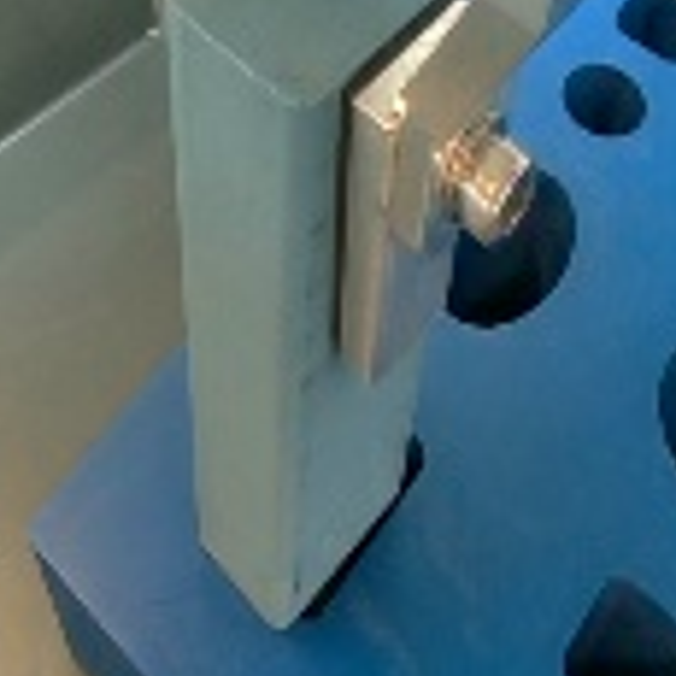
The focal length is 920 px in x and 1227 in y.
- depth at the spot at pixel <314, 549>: 17.0 cm
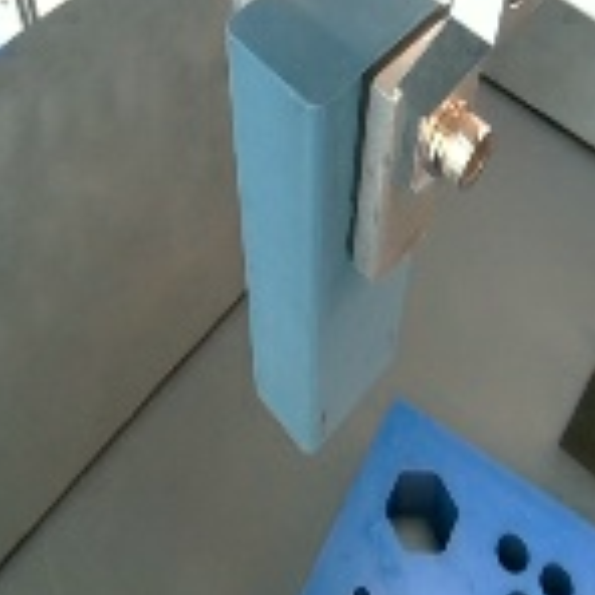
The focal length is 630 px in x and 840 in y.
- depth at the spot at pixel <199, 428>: 45.9 cm
